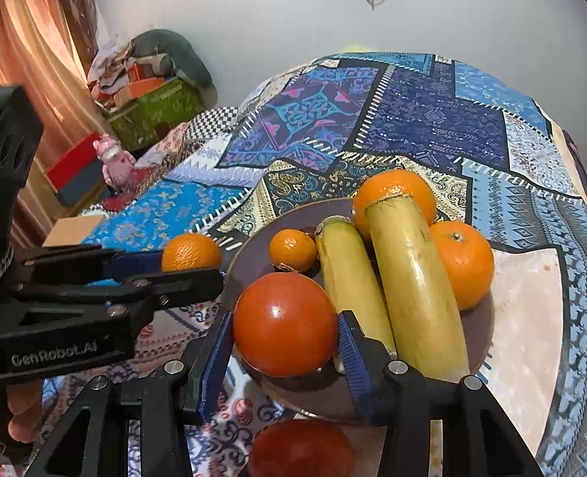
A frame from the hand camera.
Operator: Compute the depth of the spot at pixel 269,291 in camera coordinates. In centimetres, please.
Robot: 10.5 cm
Operator: Which one is more distant from the lens: the spot at pixel 496,310 or the spot at pixel 128,391?
Robot: The spot at pixel 496,310
Operator: Find the distance between the spot at pixel 128,391 and the spot at pixel 137,54. In centimetres, please.
Robot: 181.0 cm
Operator: How far back from the lens is the spot at pixel 137,54 in centimetres?
Robot: 109.7 cm
Operator: How far off is the spot at pixel 227,61 from whoever took this picture in centimetres?
Robot: 121.7 cm
Operator: camera to the spot at pixel 257,42 distance pls
In centimetres, please.
Robot: 109.2 cm
Operator: Estimate depth: the spot at pixel 269,324. In centimetres, please.
Robot: 9.7 cm
